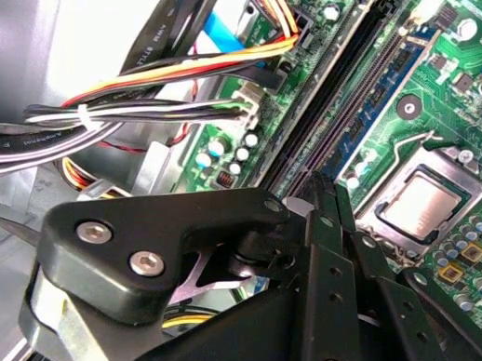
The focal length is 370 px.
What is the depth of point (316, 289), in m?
0.086
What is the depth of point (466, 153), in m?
0.183
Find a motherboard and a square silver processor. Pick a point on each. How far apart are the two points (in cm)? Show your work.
Motherboard: at (458, 143), depth: about 18.2 cm
Square silver processor: at (424, 204), depth: about 19.5 cm
Difference across the image: about 3.2 cm
Depth difference = 19.5 - 18.2 = 1.3 cm
Distance = sqrt(difference across the image^2 + depth difference^2) = sqrt(3.2^2 + 1.3^2) = 3.5 cm
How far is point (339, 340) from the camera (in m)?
0.074
